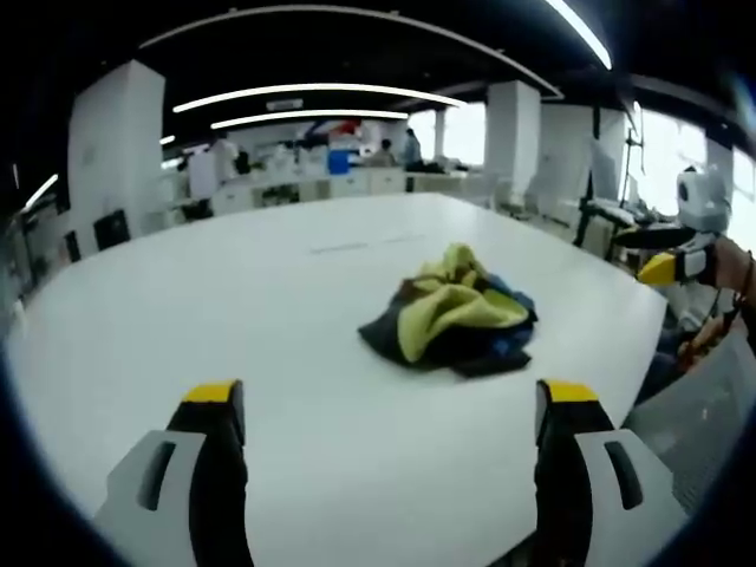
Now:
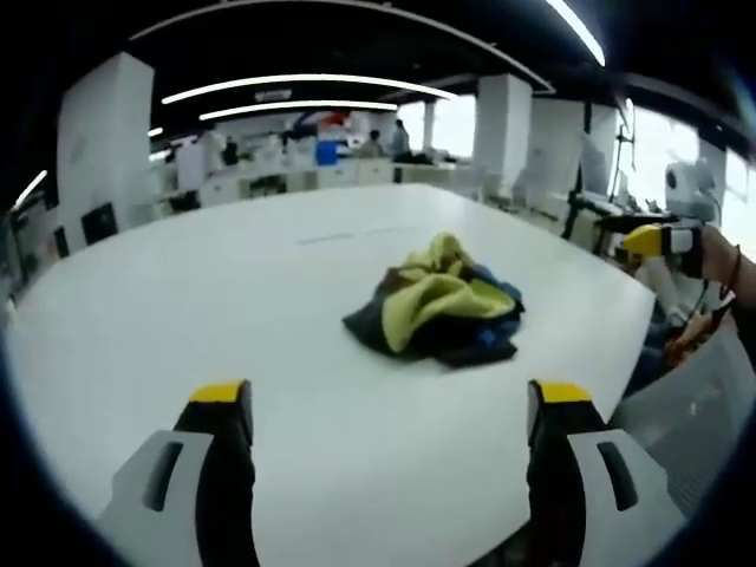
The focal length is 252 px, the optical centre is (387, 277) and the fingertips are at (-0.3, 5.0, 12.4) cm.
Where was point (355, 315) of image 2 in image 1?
[371, 326]
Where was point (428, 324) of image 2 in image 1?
[442, 334]
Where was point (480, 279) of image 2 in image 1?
[493, 289]
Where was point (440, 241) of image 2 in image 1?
[454, 252]
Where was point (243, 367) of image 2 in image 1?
[248, 372]
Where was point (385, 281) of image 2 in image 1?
[400, 292]
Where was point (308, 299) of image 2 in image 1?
[323, 308]
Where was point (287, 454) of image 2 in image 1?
[295, 459]
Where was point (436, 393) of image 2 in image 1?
[449, 402]
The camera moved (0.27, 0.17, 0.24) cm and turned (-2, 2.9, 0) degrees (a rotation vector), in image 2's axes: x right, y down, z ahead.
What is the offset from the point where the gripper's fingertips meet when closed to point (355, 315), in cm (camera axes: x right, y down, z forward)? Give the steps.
Same point in image 1: (371, 326)
Lens distortion: small
With the camera's turn undone = (371, 326) rotated by (2, -2.9, 0) degrees = (358, 317)
Disparity in x = 358 - 355 = 3 px, too small to triangulate
Depth ≈ 29.0 cm
Right of the camera = (x - centre x) * depth / focal length = (355 - 387) * 29.0 / 252 = -3.7 cm
Down from the camera = (y - centre y) * depth / focal length = (315 - 277) * 29.0 / 252 = 4.4 cm
Offset = (right, down, depth) - fingertips = (-3.7, 4.4, 29.0) - (-0.3, 5.0, 12.4) = (-3.4, -0.6, 16.6) cm
Is that point where the fingertips would close? no
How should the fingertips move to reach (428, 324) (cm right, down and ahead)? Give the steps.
Same point in image 1: (442, 334)
Lens distortion: small
With the camera's turn undone = (442, 334) rotated by (2, -2.9, 0) degrees = (428, 324)
Disparity in x = 428 - 428 = 0 px, too small to triangulate
Depth ≈ 26.6 cm
Right of the camera = (x - centre x) * depth / focal length = (428 - 387) * 26.6 / 252 = 4.3 cm
Down from the camera = (y - centre y) * depth / focal length = (324 - 277) * 26.6 / 252 = 5.0 cm
Offset = (right, down, depth) - fingertips = (4.3, 5.0, 26.6) - (-0.3, 5.0, 12.4) = (4.6, 0.0, 14.2) cm
Is that point where the fingertips would close? no
